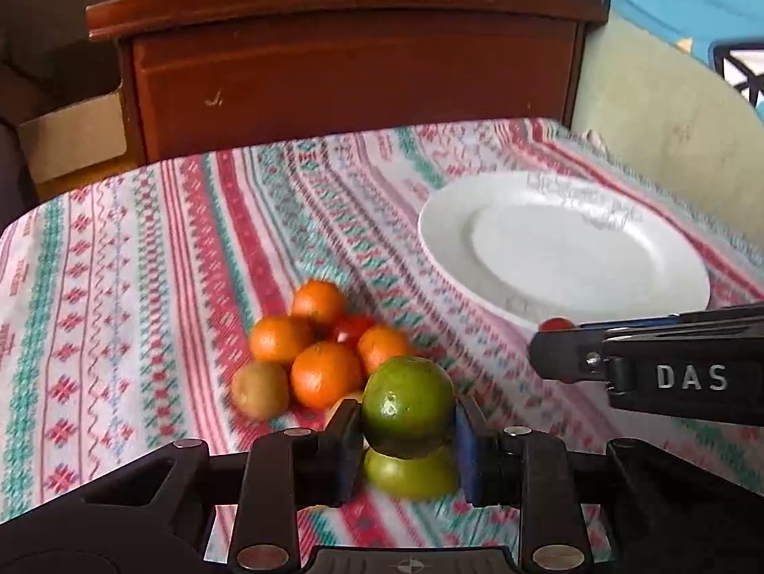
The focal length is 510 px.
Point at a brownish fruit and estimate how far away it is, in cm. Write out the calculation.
Pixel: (261, 390)
Opposite edges: (260, 361), (260, 422)
Span in pixels = 422 − 361 = 61 px
Real span ≈ 2.7 cm
Depth = focal length × real span / span in pixels = 510 × 2.7 / 61 = 22.6 cm
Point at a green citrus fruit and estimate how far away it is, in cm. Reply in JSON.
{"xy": [408, 405], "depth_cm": 13.9}
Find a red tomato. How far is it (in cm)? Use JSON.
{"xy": [352, 327], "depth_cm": 24.7}
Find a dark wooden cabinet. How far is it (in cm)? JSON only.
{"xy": [344, 59], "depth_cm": 39.2}
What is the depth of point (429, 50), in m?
0.419
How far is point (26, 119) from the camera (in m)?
0.415
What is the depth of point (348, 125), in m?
0.430
